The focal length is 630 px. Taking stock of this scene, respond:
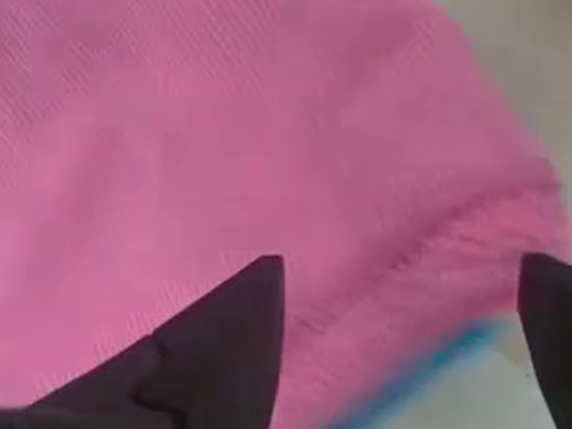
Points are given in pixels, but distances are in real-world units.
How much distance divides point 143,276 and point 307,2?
8.0cm

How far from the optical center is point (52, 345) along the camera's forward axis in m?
0.17

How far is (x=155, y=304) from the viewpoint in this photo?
161 mm

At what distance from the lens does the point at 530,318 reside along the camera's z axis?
0.10 meters

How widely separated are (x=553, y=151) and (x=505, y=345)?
6.8cm

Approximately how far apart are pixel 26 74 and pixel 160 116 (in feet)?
0.13

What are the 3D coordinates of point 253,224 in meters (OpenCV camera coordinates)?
(-0.008, 0.002, 0.156)

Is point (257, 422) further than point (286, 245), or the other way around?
point (286, 245)

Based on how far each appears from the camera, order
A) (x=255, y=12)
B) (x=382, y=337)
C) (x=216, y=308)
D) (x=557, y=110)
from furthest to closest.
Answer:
1. (x=557, y=110)
2. (x=255, y=12)
3. (x=382, y=337)
4. (x=216, y=308)

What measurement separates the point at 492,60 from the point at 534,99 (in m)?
0.02

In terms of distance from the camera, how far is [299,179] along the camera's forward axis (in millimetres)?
153

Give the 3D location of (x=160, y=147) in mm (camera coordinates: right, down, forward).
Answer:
(-32, -18, 166)

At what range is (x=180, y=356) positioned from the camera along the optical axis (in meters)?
0.07

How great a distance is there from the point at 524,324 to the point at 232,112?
9.1 cm

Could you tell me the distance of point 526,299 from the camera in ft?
0.34

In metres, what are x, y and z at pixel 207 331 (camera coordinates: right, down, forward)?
(-0.009, 0.014, 0.077)

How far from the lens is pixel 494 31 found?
0.21 m

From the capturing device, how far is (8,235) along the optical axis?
6.80 inches

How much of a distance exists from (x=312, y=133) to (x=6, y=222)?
0.09 metres

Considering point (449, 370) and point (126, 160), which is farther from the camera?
point (449, 370)

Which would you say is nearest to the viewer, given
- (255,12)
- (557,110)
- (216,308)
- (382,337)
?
(216,308)

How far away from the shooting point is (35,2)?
170 mm

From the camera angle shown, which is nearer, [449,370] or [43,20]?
[43,20]
